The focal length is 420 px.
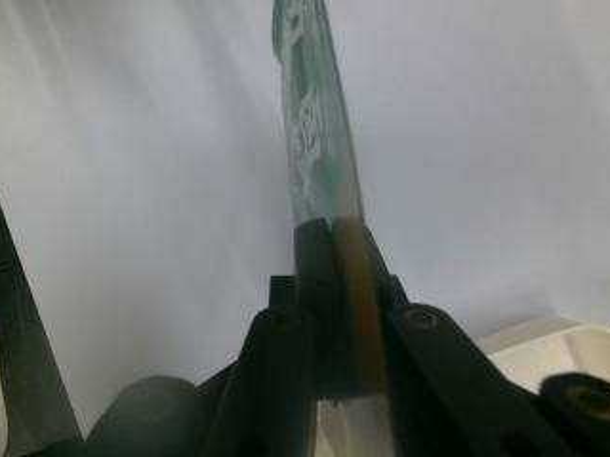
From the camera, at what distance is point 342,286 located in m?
0.087

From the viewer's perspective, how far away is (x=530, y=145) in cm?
29.5

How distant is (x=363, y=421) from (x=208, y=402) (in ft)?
0.103

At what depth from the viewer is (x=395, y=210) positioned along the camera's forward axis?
0.987ft

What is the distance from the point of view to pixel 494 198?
0.976ft

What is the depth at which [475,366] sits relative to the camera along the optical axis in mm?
62

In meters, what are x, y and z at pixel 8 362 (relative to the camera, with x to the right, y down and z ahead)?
(-0.321, 0.146, 0.437)

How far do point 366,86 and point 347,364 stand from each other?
0.255 metres

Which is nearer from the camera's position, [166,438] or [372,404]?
[166,438]

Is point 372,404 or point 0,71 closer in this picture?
point 372,404

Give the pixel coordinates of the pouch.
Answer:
(315, 143)

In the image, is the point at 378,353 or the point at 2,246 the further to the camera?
the point at 2,246

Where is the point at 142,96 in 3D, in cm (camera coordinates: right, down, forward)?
(-12.2, -10.0, 30.7)

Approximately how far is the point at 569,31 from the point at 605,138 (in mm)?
78

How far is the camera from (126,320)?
1.025ft

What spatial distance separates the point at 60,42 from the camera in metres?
0.307

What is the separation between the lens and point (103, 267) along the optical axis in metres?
0.312

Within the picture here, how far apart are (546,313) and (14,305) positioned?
0.504 m
